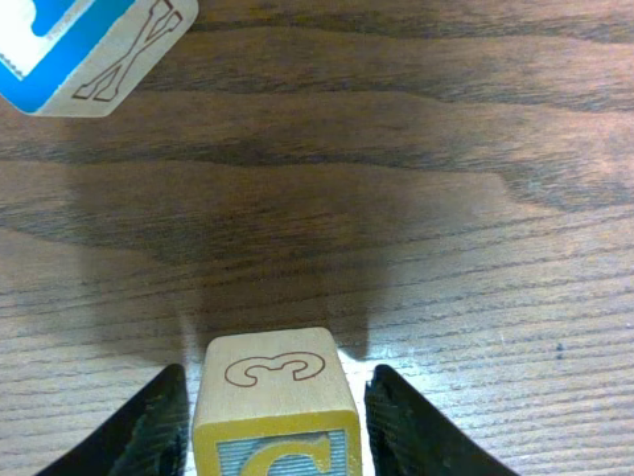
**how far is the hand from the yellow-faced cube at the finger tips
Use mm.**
21 mm

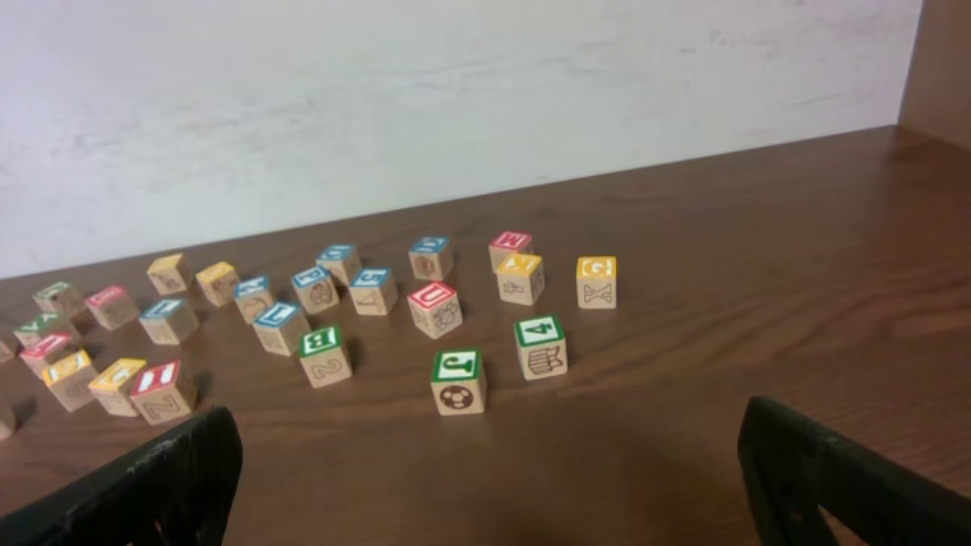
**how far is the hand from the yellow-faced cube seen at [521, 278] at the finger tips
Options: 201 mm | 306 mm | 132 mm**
306 mm

